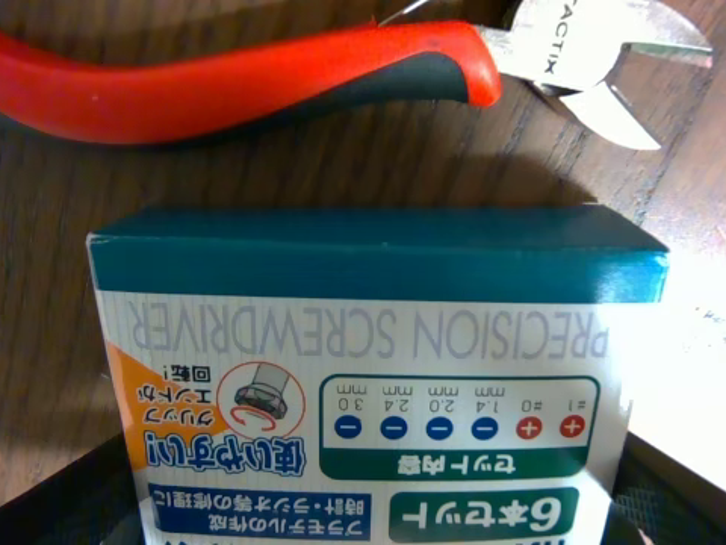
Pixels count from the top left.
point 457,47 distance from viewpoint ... 2.5 in
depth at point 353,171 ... 3.0 in
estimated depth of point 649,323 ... 2.4 in
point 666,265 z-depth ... 2.3 in
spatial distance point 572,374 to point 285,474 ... 1.6 in
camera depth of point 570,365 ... 2.4 in
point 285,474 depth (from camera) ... 2.6 in
